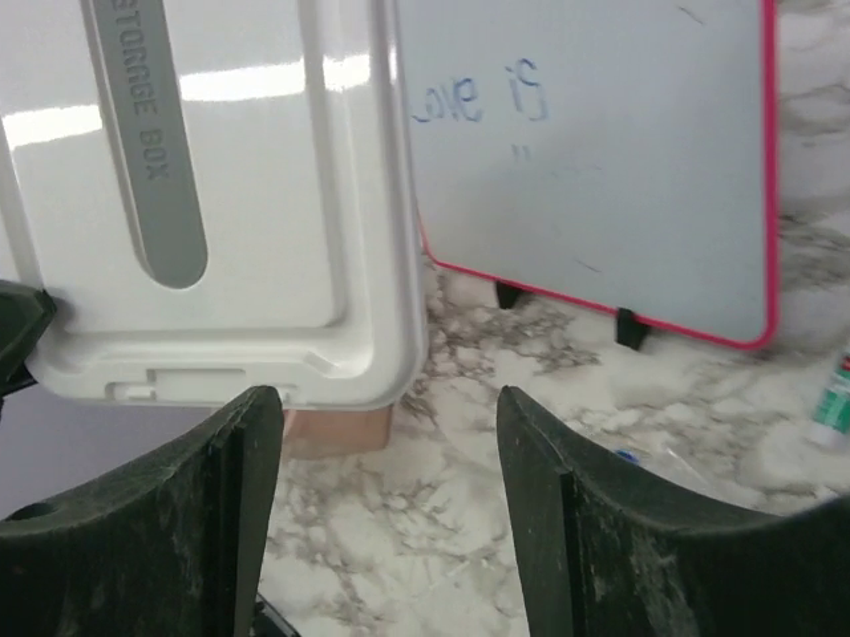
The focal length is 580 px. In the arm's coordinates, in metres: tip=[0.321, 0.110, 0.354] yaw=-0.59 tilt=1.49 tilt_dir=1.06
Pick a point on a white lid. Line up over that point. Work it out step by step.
White lid: pixel (187, 159)
Where the gripper would land: (817, 566)
Offset right in the picture ~ -0.076 m
Offset up in the picture ~ 0.120 m
Picture right, in the arm's axes = (cos(yaw), sin(yaw)) = (cos(-0.59), sin(-0.59)) = (0.831, -0.556)
Picture up, in the arm's axes = (-sin(yaw), cos(yaw)) = (0.556, 0.831)
Move = offset right * picture right + offset up * picture up = -0.076 * (0.831, -0.556) + 0.120 * (0.556, 0.831) = (0.004, 0.142) m
Target = tip + move = (0.321, 0.110) + (0.004, 0.142) = (0.325, 0.252) m
Distance to move = sqrt(0.004**2 + 0.142**2) = 0.142 m
Lined up before moving (within 0.02 m)? 0.142 >= 0.02, so no
